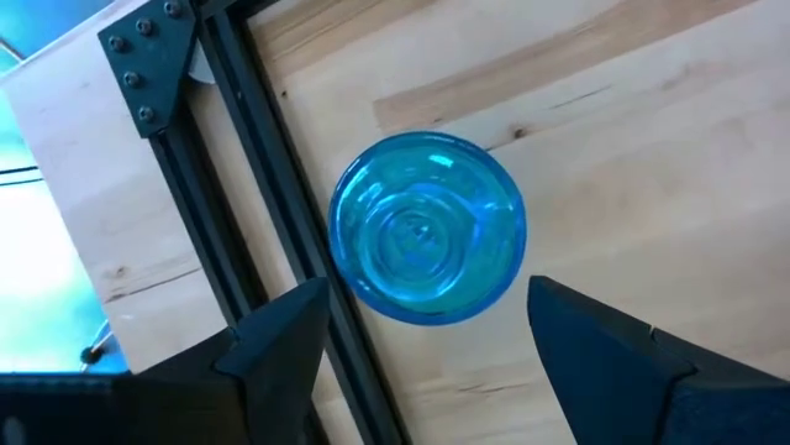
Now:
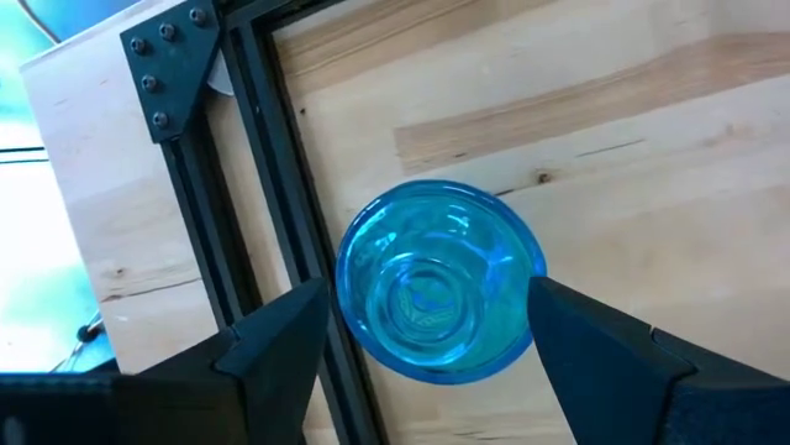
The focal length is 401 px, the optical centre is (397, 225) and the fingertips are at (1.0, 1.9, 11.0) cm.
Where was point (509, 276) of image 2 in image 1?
[493, 221]
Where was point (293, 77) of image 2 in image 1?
[271, 61]
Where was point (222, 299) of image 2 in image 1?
[225, 287]
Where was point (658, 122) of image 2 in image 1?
[621, 69]
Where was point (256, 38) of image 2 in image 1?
[231, 25]
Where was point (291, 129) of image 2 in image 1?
[275, 112]
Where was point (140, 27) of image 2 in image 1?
[116, 25]
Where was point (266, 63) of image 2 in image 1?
[243, 50]
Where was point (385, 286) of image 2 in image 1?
[375, 230]
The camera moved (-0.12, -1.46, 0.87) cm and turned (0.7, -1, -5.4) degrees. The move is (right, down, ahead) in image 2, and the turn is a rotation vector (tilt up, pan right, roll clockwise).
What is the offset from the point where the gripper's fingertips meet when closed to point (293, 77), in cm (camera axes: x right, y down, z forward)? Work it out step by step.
Same point in image 1: (271, 61)
Lens distortion: small
With the camera's turn undone = (271, 61) rotated by (-0.7, 1, 5.4) degrees = (295, 57)
Disparity in y = 57 - 77 = -20 px
Pixels from centre = 57 - 225 = -168 px
Depth = (focal length * move down - pixels from centre * move ahead) / disparity = (401 * (-1.46) - (-168) * 0.87) / (-20) = (-585.46 - (-146.16)) / (-20) = -439.3 / (-20) = 22.0 cm
Right of the camera = (x - centre x) * depth / focal length = (293 - 397) * 22.0 / 401 = -5.7 cm
Down from the camera = (y - centre y) * depth / focal length = (77 - 225) * 22.0 / 401 = -8.1 cm
Offset = (right, down, depth) - fingertips = (-5.7, -8.1, 22.0) - (1.0, 1.9, 11.0) = (-6.7, -10.0, 11.0) cm
Between the fingers? no
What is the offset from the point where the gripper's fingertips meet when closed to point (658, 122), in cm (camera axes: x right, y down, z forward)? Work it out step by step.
Same point in image 1: (621, 69)
Lens distortion: small
With the camera's turn undone = (621, 69) rotated by (-0.7, 1, 5.4) degrees = (643, 95)
Disparity in y = 95 - 122 = -27 px
Pixels from centre = 95 - 225 = -130 px
Depth = (focal length * move down - pixels from centre * move ahead) / disparity = (401 * (-1.46) - (-130) * 0.87) / (-27) = (-585.46 - (-113.1)) / (-27) = -472.36 / (-27) = 17.5 cm
Right of the camera = (x - centre x) * depth / focal length = (658 - 397) * 17.5 / 401 = 11.4 cm
Down from the camera = (y - centre y) * depth / focal length = (122 - 225) * 17.5 / 401 = -4.5 cm
Offset = (right, down, depth) - fingertips = (11.4, -4.5, 17.5) - (1.0, 1.9, 11.0) = (10.4, -6.4, 6.5) cm
Between the fingers? no
